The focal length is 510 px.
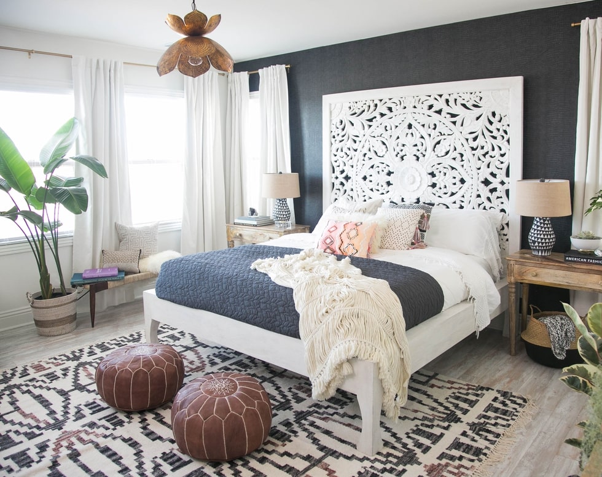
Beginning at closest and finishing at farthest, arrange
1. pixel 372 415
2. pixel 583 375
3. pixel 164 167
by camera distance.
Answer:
1. pixel 583 375
2. pixel 372 415
3. pixel 164 167

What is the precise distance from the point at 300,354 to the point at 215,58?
66.2 inches

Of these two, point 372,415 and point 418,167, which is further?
point 418,167

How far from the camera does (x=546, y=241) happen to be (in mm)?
3484

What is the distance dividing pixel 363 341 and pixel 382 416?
584mm

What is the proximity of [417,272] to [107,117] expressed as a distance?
3329mm

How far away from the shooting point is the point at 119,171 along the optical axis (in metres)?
4.93

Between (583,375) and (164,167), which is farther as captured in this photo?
(164,167)

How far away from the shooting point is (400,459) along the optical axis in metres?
2.38

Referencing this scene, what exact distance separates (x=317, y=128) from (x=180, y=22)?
2.69m

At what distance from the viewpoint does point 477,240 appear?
3861 millimetres

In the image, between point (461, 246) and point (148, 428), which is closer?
point (148, 428)

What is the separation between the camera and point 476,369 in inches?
133

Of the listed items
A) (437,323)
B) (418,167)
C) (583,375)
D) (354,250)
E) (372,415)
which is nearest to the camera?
(583,375)

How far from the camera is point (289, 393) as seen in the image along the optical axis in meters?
3.05

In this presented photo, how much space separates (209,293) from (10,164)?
1.95m

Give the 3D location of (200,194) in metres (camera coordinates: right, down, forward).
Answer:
(-1.10, -0.48, 5.59)

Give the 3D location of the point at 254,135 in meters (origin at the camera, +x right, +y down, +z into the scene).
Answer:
(-0.53, -1.18, 5.84)

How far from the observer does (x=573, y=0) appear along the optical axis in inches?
138

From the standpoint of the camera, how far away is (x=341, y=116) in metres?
4.91

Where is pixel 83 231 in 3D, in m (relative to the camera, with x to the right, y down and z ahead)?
(-1.99, -0.06, 4.66)

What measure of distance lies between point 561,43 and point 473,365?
7.81 ft

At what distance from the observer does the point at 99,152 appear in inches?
187
